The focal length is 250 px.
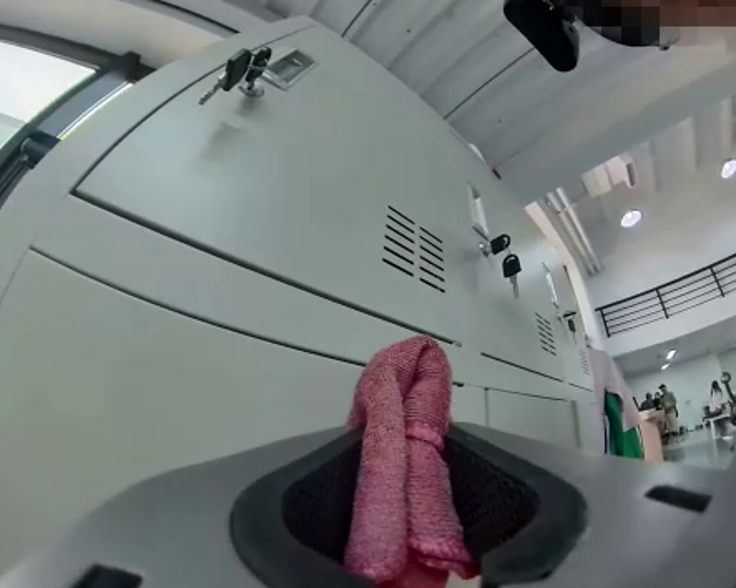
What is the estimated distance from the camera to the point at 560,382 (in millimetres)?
313

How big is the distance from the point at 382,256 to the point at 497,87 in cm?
158.0

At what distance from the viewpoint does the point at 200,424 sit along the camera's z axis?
82 mm

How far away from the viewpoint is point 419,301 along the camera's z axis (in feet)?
0.59

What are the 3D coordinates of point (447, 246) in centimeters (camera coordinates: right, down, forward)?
(7.8, -4.7, 23.6)

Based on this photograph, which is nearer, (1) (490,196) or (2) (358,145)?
(2) (358,145)

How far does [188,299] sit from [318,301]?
62 mm

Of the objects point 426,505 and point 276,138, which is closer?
point 426,505

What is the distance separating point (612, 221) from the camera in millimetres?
3791

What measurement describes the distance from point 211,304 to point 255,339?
2.4 centimetres

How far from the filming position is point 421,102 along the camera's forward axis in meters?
0.38

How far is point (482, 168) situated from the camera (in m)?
0.44

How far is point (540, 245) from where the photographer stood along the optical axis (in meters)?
0.53

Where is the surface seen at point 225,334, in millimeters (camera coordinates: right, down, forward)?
(-62, 17, 101)

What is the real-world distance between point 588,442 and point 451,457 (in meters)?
0.51

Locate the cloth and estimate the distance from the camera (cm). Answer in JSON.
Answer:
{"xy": [404, 464], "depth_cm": 8.2}

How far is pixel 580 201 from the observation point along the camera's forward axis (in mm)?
3690

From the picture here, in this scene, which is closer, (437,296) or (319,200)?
(319,200)
